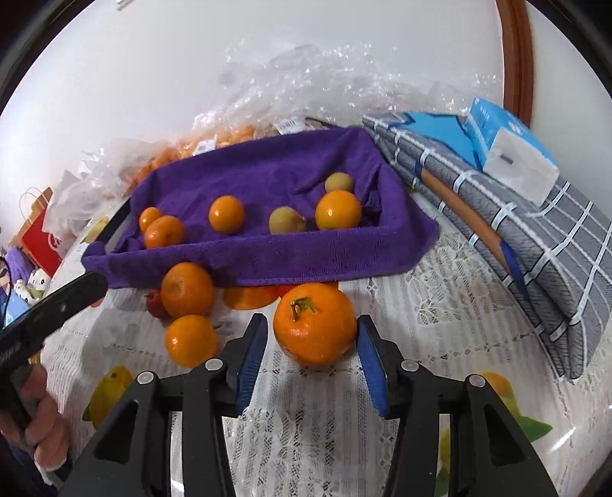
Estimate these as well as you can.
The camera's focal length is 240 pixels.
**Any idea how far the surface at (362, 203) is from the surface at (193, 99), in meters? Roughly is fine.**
0.45

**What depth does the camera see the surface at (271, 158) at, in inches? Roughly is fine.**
11

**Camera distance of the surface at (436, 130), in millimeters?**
224

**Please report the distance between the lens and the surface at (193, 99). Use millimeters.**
362

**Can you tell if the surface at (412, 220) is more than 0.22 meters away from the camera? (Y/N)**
N

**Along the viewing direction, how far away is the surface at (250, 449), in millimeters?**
90

